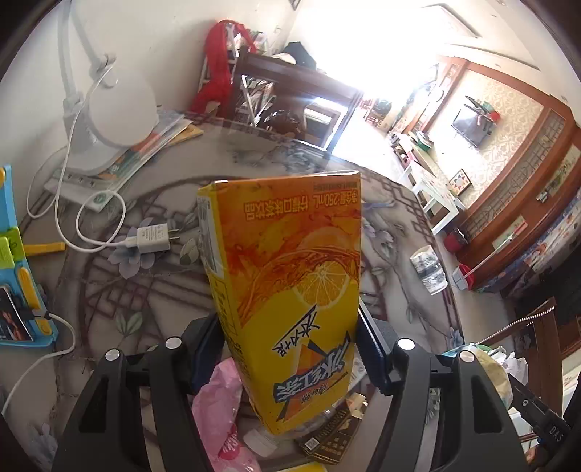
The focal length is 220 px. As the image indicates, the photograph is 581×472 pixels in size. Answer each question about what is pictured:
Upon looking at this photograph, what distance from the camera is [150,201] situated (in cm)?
29.3

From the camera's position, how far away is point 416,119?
3269 millimetres

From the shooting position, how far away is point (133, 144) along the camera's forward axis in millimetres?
282

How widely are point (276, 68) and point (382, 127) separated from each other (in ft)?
15.17

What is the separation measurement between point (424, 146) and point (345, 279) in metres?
3.91

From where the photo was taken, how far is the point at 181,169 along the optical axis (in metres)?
0.35

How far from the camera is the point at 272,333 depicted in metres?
0.07

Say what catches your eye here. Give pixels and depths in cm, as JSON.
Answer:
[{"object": "yellow drink carton", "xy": [291, 291], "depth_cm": 7.2}, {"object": "table", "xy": [392, 261], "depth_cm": 39.2}]

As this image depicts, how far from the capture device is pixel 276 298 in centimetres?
7.0

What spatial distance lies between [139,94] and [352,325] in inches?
18.39

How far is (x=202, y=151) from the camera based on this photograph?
0.41 m

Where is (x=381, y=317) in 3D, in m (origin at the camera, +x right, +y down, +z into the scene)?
(0.137, 0.110, 0.307)

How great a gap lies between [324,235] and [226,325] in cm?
4.7

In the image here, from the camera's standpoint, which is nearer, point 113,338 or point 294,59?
point 113,338

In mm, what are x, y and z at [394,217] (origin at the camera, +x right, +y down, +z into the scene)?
(250, -65, 494)

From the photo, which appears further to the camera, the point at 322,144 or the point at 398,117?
the point at 398,117

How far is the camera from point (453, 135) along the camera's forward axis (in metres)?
2.40

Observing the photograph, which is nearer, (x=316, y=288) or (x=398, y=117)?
(x=316, y=288)
